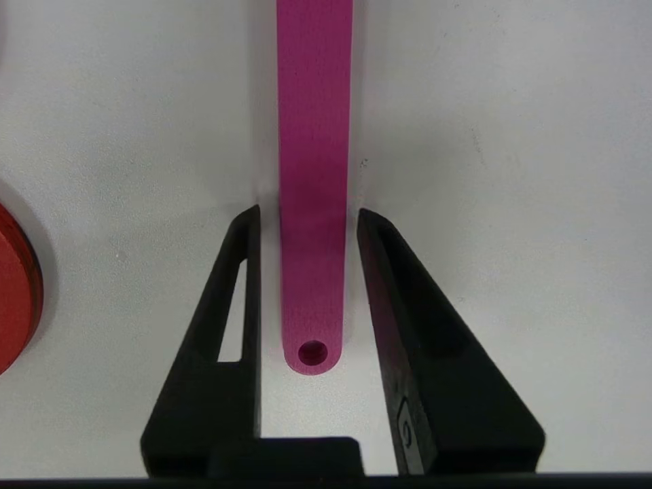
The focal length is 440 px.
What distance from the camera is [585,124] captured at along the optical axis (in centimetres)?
13.0

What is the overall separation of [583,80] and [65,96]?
13.7 centimetres

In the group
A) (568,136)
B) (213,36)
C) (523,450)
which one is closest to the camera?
(523,450)

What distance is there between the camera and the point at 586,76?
125mm

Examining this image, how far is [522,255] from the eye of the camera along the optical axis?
0.465 ft

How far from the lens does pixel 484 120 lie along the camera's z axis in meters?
0.12

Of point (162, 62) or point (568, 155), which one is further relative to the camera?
point (568, 155)

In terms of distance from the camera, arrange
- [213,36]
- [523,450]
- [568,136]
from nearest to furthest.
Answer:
[523,450], [213,36], [568,136]

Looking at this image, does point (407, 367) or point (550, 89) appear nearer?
point (407, 367)

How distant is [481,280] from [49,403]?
0.477 feet

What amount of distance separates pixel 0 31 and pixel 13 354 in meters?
0.09

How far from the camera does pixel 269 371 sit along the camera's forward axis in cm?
14.3

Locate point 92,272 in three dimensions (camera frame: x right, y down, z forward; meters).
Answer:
(-0.069, 0.008, 0.122)

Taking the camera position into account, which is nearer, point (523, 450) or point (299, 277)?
point (523, 450)

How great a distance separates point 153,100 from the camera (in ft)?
0.36

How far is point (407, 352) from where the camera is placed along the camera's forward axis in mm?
79

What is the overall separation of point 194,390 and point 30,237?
80 mm

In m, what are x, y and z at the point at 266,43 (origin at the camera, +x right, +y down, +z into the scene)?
(-0.015, -0.051, 0.109)

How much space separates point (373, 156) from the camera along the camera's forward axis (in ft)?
0.41

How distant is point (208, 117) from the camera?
11.2cm

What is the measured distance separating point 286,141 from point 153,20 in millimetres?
44

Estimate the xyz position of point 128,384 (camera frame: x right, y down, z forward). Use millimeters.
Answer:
(-65, 46, 137)

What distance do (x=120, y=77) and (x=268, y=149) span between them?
1.65 inches
